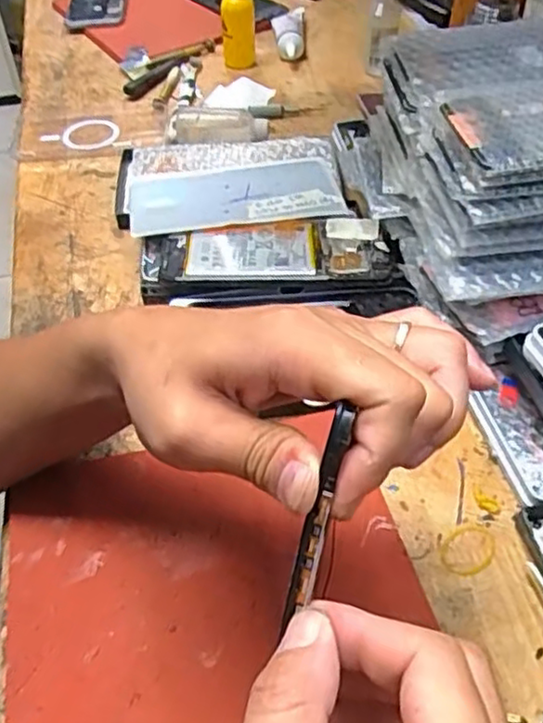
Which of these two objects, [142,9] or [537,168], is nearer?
[537,168]

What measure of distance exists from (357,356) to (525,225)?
22.0 cm

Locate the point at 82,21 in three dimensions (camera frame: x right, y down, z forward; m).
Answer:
(-0.224, -0.403, 0.778)

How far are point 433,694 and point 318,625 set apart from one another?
0.134ft

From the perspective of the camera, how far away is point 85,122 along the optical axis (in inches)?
25.58

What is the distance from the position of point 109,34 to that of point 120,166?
0.261 m

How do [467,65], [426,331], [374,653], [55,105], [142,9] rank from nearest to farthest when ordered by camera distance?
1. [374,653]
2. [426,331]
3. [467,65]
4. [55,105]
5. [142,9]

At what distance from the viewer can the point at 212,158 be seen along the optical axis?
1.839ft

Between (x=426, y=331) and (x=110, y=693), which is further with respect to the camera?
(x=110, y=693)

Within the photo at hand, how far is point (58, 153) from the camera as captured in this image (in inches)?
24.05

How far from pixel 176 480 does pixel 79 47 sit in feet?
1.956

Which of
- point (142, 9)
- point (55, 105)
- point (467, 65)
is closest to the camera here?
point (467, 65)

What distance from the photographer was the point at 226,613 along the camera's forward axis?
13.28 inches

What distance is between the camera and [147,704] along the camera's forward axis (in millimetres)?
310

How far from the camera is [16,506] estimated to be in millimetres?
377

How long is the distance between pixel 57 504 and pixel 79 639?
0.079 metres

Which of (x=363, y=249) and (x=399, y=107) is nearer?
(x=399, y=107)

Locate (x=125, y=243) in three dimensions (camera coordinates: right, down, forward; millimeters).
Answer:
(-117, -95, 536)

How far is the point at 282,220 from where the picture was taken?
51.0 centimetres

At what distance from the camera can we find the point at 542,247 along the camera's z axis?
0.405 m

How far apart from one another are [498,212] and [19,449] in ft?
0.940

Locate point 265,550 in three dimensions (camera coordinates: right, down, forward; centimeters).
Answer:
(-0.4, 9.9, 35.7)

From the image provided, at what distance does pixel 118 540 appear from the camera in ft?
1.188
